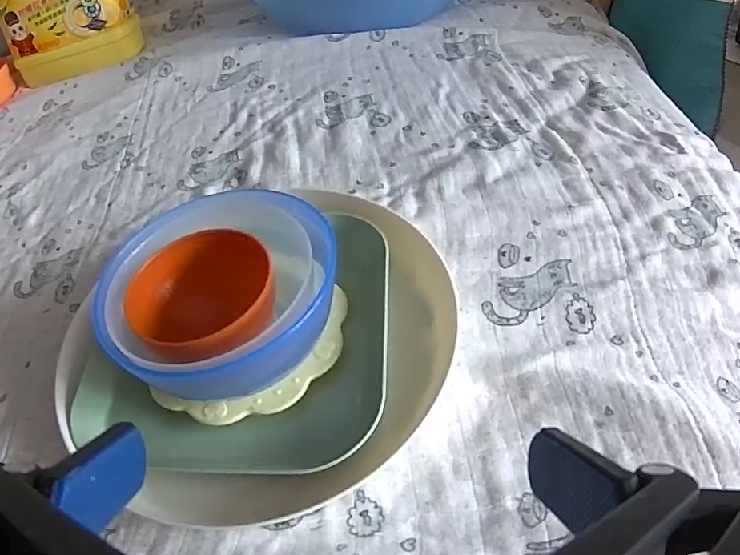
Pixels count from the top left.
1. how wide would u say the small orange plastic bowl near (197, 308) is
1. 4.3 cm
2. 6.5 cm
2
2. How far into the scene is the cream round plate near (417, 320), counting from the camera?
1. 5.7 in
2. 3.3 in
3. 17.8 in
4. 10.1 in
4
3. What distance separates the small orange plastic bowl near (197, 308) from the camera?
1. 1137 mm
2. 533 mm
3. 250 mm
3
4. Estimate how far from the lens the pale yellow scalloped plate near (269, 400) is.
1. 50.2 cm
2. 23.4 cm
2
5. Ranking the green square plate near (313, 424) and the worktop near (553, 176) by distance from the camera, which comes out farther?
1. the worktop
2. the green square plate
1
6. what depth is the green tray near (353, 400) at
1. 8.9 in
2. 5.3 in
1
